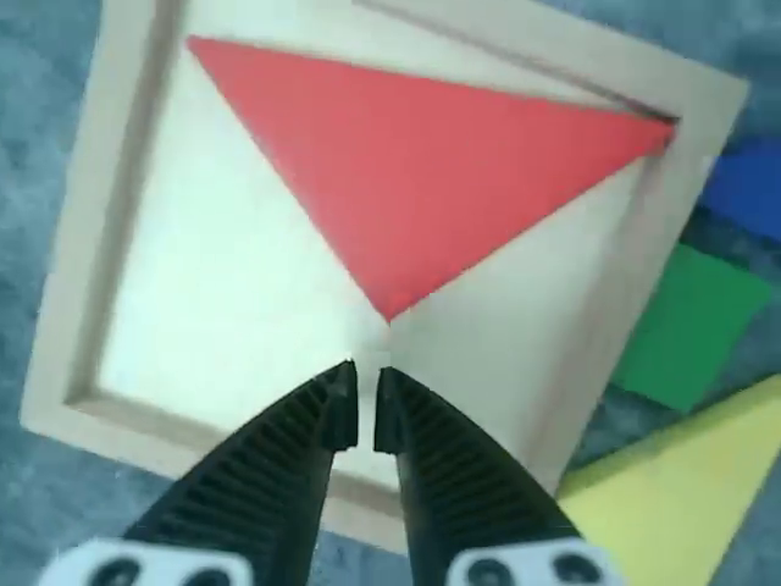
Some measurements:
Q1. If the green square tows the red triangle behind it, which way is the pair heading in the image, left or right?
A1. right

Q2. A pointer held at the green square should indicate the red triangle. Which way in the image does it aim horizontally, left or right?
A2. left

